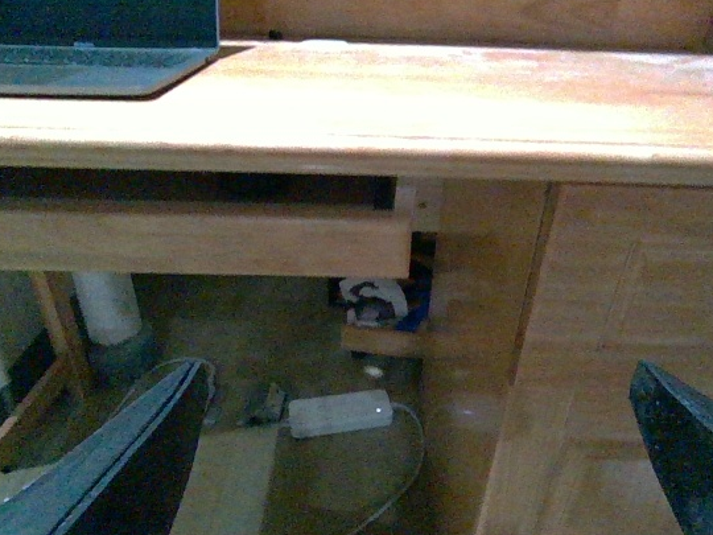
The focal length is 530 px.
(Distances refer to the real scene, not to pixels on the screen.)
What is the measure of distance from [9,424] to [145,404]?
3.431ft

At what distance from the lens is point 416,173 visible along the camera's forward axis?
0.339 meters

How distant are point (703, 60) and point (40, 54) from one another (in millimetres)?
773

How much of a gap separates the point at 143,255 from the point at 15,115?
0.461 ft

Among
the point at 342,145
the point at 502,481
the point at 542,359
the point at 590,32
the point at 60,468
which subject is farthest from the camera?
the point at 590,32

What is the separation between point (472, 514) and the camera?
61.1 centimetres

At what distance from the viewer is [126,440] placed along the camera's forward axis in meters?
0.076

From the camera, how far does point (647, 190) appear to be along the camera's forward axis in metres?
0.345

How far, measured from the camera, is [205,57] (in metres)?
0.540

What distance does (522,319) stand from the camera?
1.401 ft

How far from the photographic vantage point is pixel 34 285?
3.118 feet

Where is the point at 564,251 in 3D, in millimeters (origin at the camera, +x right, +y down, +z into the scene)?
(151, -12, 379)

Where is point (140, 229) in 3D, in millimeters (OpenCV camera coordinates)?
(-146, -26, 357)

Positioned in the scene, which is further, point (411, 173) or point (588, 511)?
point (588, 511)

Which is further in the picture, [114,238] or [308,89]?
[308,89]

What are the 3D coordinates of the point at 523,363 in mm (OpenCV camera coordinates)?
(140, 81, 441)

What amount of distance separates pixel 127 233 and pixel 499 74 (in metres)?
0.401

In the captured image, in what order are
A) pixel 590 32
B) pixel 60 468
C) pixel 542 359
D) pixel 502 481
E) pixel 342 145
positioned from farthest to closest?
1. pixel 590 32
2. pixel 502 481
3. pixel 542 359
4. pixel 342 145
5. pixel 60 468

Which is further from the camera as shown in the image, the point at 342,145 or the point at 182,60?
the point at 182,60

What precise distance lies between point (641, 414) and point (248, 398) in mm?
1096

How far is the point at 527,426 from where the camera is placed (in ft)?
1.596

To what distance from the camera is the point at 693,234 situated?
0.365 m

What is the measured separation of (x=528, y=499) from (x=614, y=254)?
0.307m
